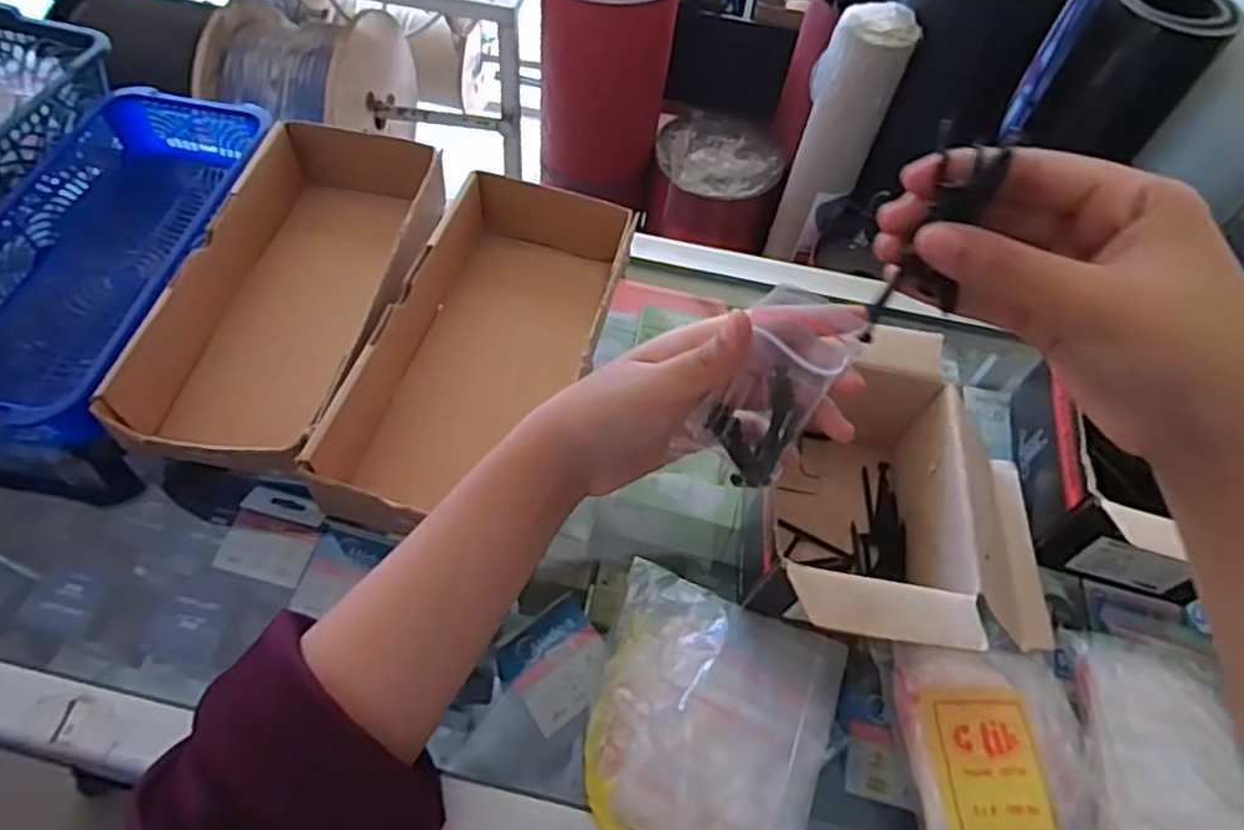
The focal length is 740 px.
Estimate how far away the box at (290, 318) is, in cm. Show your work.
Edges: (378, 134), (178, 461)
Real size: about 24.2 cm
Apparent size = sqrt((378 - 178)^2 + (461 - 134)^2) = 383 px
Distance from the camera = focal length * real size / apparent size = 740 * 24.2 / 383 = 46.8 cm
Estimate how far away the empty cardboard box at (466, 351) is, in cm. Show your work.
Edges: (576, 194), (373, 529)
Real size: about 23.9 cm
Apparent size = sqrt((576 - 373)^2 + (529 - 194)^2) = 392 px
Distance from the camera = focal length * real size / apparent size = 740 * 23.9 / 392 = 45.1 cm
